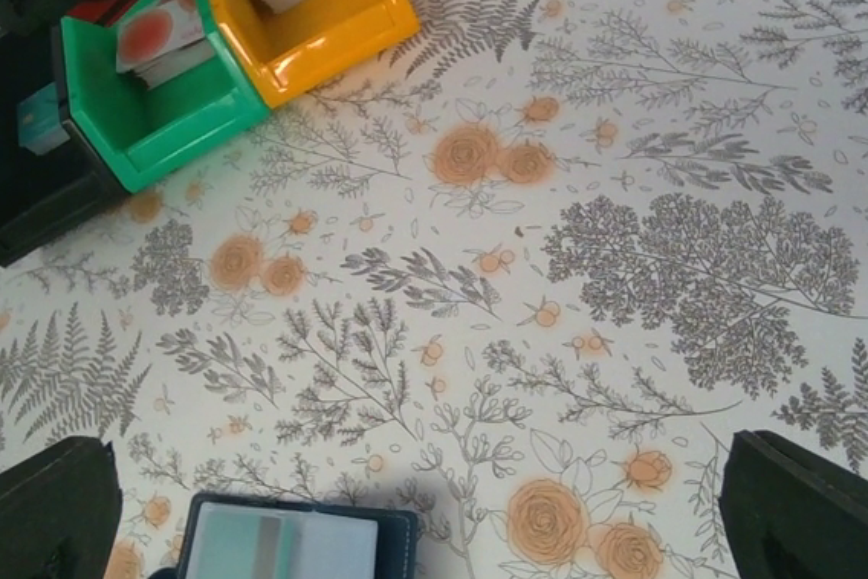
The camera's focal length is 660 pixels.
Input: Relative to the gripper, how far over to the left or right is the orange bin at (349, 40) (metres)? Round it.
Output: left 0.06 metres
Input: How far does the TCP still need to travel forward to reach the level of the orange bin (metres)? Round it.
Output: roughly 0.39 metres
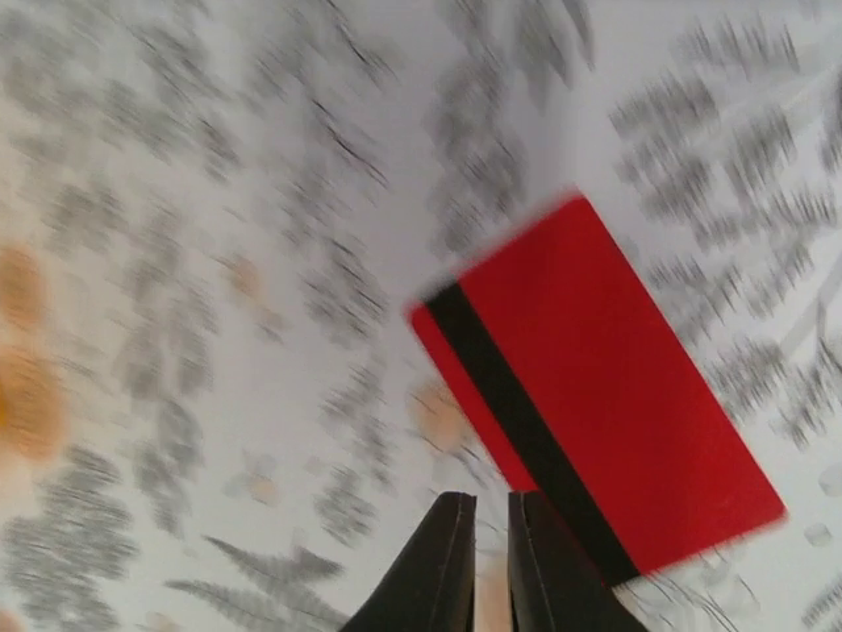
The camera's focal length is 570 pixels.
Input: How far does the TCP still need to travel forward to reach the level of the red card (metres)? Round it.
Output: roughly 0.04 metres
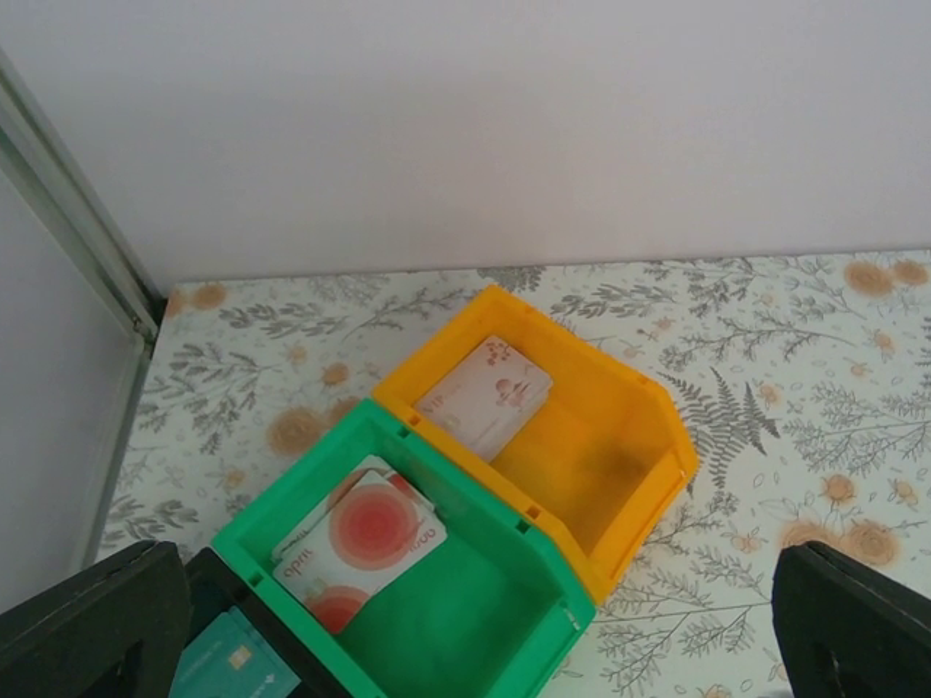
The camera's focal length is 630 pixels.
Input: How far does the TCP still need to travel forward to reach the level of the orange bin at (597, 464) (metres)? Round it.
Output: roughly 0.30 metres
